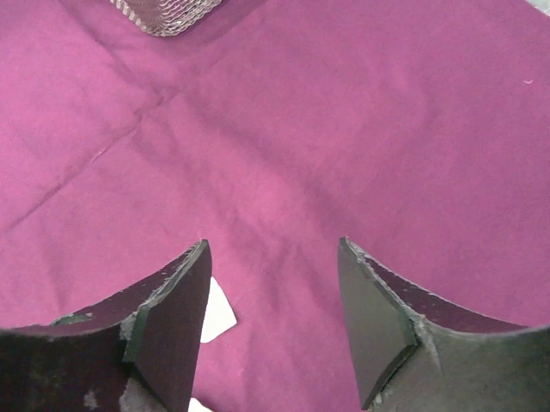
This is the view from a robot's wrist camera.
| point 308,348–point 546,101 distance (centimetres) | 27.6 |
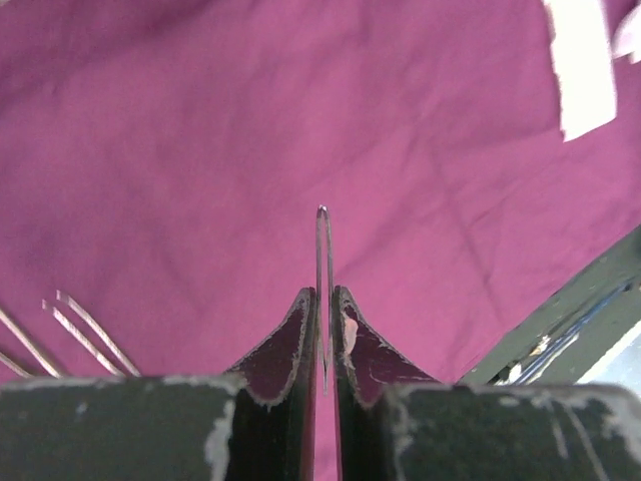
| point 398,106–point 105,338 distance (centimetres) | 21.7 |
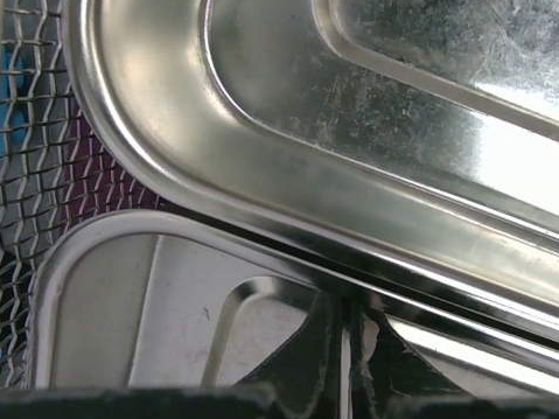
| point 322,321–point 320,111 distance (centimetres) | 5.6 |
